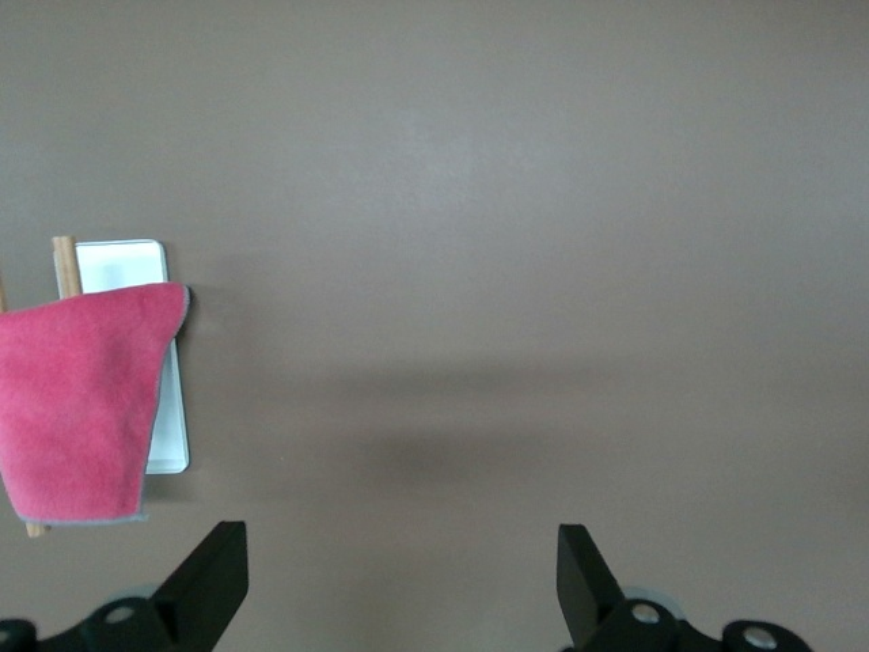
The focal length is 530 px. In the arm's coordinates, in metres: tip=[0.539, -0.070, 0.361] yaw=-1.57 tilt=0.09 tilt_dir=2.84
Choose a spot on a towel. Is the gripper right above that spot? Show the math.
Towel: at (79, 356)
Going straight down, the gripper lands at: (438, 330)
Gap right in the picture: about -0.293 m
Gap up in the picture: about -0.001 m
Picture right, in the arm's axes = (cos(yaw), sin(yaw)) = (cos(-1.57), sin(-1.57)) = (0.001, -1.000)
Picture up, in the arm's axes = (-sin(yaw), cos(yaw)) = (1.000, 0.001)
Move = gap right * picture right + gap up * picture up = -0.293 * (0.001, -1.000) + (-0.001) * (1.000, 0.001) = (-0.001, 0.293) m
Goal = tip + move = (0.539, -0.070) + (-0.001, 0.293) = (0.538, 0.223) m
Length of the move = sqrt((-0.001)^2 + 0.293^2) = 0.293 m
Lined up (within 0.02 m)? 0.293 >= 0.02, so no
